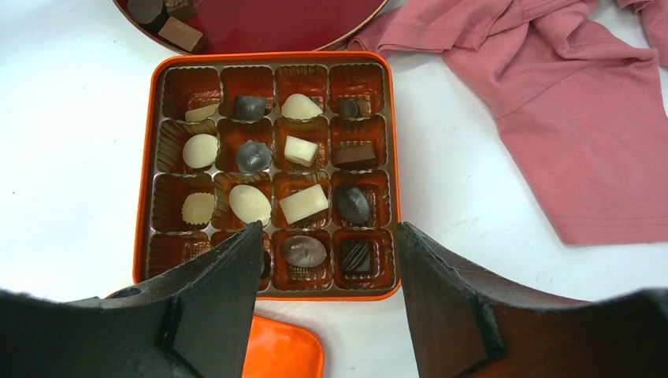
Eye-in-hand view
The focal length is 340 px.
Query: Before grasping the orange gridded tin at pixel (200, 80), does the gripper need to go left? (Y/N)
Result: Y
Query: What's the range from the camera to the orange gridded tin at pixel (200, 80) in cm?
Result: 28cm
